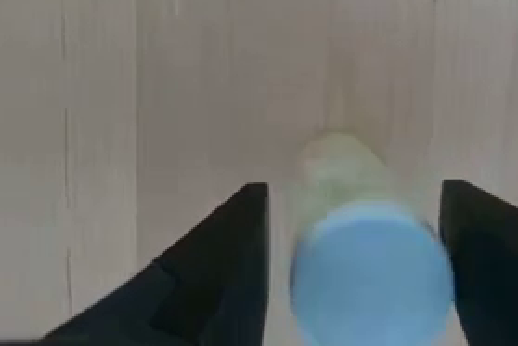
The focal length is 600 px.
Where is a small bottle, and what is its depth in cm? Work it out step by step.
Location: (368, 274)
Edge pixels: (296, 250), (444, 250)
Size in pixels = 444 - 296 = 148 px
True size ≈ 2.2 cm
Distance from the camera = focal length * true size / size in pixels = 600 * 2.2 / 148 = 8.9 cm
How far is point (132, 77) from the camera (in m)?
0.147
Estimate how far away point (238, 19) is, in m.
0.145
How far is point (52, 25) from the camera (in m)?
0.145
